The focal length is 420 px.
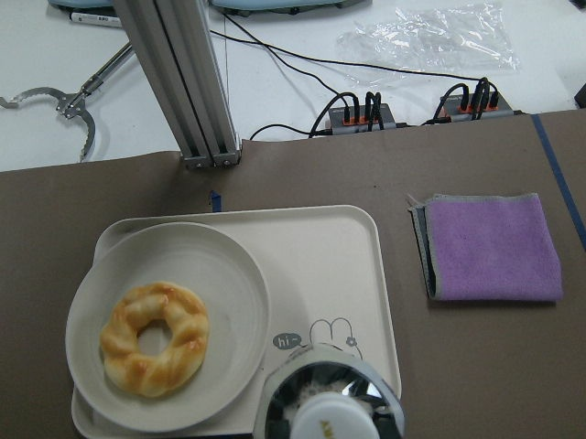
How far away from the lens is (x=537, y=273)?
424 millimetres

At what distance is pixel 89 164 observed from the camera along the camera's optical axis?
524mm

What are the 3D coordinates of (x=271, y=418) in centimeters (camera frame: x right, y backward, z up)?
(-0.9, -17.7, -8.4)

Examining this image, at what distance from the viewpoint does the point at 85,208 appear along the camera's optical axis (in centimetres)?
49.7

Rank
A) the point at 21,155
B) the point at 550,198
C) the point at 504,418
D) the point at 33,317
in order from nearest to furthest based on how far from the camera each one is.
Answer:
the point at 504,418
the point at 33,317
the point at 550,198
the point at 21,155

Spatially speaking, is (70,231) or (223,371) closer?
(223,371)

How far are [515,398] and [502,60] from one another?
21.75 inches

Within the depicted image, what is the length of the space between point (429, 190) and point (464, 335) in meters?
0.17

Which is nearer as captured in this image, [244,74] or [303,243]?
[303,243]

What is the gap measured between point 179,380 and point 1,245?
0.898 feet

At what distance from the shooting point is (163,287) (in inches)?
16.39

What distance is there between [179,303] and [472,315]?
0.29 meters

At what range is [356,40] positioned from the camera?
73.9cm

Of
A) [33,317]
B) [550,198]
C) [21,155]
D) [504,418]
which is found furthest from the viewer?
[21,155]

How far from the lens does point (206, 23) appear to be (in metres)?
0.34

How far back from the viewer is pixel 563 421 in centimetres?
38.4

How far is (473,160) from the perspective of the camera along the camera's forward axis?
0.51m

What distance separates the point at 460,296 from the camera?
0.42 metres

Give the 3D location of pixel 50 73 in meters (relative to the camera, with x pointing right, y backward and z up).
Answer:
(-0.423, -0.734, 0.252)

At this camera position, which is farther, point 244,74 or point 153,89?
point 244,74

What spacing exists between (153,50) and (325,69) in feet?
1.37

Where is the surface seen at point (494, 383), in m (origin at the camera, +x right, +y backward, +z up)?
(0.190, -0.400, -0.157)

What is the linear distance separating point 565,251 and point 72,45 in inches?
32.77
